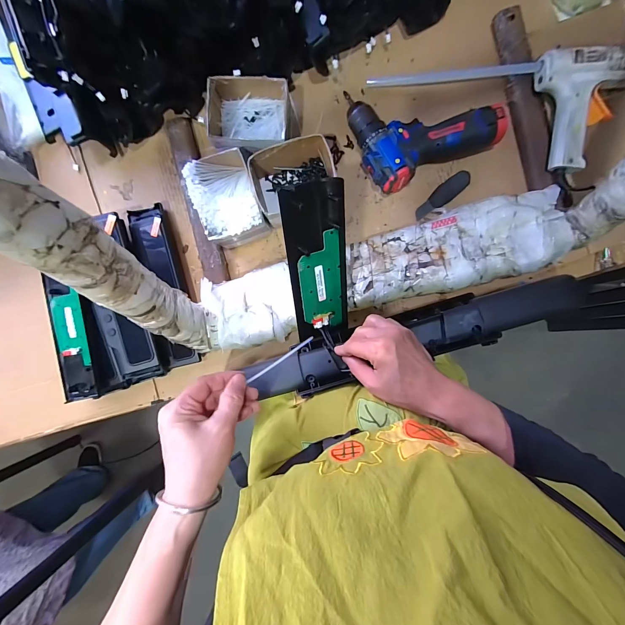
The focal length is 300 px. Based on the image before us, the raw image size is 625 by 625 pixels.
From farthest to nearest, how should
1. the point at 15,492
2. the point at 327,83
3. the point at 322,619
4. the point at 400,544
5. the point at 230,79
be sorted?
1. the point at 15,492
2. the point at 327,83
3. the point at 230,79
4. the point at 400,544
5. the point at 322,619

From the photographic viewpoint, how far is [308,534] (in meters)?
0.170

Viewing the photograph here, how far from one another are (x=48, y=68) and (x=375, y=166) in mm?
459

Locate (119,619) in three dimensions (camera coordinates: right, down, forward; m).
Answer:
(-0.152, 0.242, 0.238)

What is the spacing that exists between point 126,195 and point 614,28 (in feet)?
2.765

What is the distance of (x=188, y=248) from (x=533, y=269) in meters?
0.550

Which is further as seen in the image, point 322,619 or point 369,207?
point 369,207

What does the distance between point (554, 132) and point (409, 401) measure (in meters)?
0.484

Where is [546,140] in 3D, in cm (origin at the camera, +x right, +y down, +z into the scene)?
(36.3, -26.7, 46.8)

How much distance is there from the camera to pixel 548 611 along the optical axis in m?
0.130

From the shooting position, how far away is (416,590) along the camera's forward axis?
141 millimetres

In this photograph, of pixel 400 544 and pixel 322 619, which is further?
pixel 400 544

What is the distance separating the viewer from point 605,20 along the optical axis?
476 millimetres

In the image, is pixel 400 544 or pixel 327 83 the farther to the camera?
pixel 327 83

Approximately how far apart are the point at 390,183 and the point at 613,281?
5.023 feet

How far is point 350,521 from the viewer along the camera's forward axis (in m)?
0.171

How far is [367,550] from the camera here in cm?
15.8

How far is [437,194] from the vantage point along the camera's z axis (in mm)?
495

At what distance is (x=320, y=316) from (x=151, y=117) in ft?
1.414

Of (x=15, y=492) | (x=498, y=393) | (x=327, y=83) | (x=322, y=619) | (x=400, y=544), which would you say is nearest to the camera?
(x=322, y=619)

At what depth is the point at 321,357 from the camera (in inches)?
15.00

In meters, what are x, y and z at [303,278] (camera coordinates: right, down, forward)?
(-0.011, -0.040, 0.359)

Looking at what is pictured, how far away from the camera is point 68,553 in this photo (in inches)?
26.34
